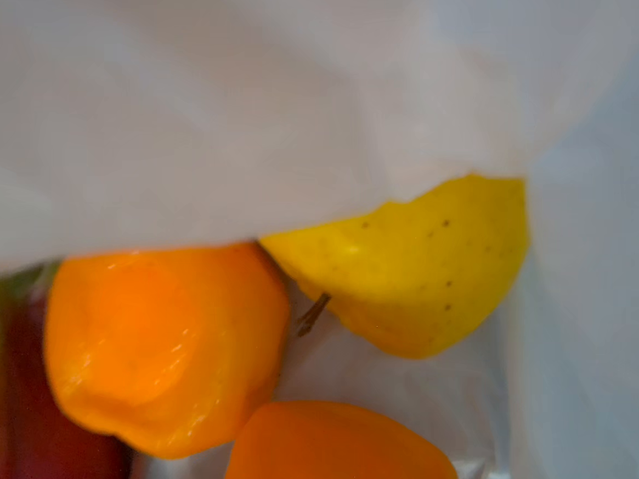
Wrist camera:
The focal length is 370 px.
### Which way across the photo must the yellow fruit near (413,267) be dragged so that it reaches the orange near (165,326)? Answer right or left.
left

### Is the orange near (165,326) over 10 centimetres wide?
nope

